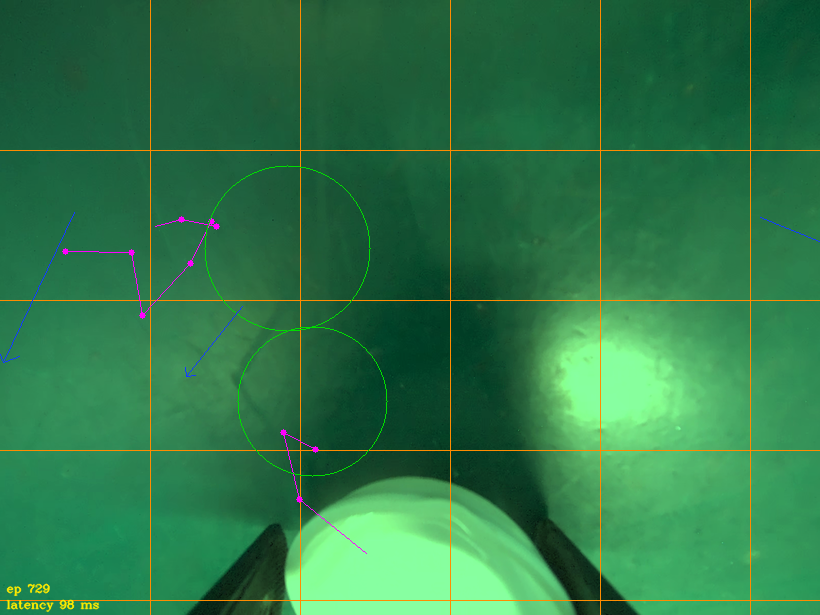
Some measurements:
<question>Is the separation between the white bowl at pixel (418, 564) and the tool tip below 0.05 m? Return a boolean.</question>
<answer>true</answer>
